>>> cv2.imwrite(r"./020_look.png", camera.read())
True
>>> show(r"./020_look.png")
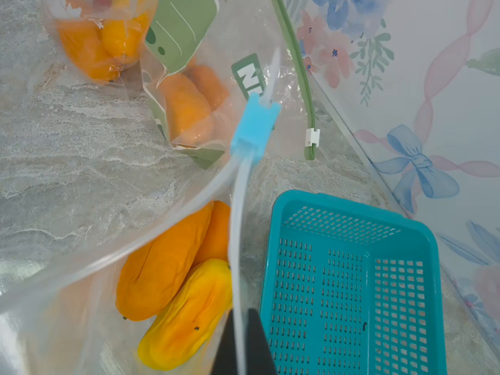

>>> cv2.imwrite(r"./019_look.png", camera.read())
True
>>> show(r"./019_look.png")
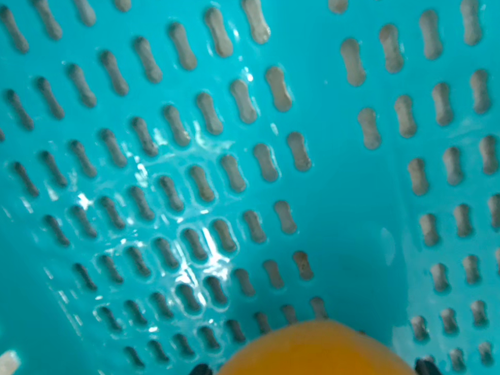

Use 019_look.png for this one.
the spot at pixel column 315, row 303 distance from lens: 10.5 centimetres.
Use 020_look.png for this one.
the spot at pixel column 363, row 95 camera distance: 49.9 centimetres.
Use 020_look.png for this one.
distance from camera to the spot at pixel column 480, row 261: 49.1 centimetres.
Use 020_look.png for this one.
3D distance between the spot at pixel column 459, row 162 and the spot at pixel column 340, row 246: 22.8 centimetres.
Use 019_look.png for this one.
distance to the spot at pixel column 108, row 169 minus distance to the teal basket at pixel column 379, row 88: 2.1 centimetres.
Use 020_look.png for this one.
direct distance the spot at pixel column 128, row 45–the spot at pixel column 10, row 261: 29.3 centimetres.
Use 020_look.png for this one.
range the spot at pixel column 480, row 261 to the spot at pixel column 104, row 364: 61.7 centimetres.
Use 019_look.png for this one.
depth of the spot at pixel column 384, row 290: 9.8 centimetres.
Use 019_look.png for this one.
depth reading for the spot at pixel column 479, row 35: 7.1 centimetres.
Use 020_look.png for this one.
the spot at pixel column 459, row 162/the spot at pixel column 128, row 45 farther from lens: The spot at pixel column 459, row 162.
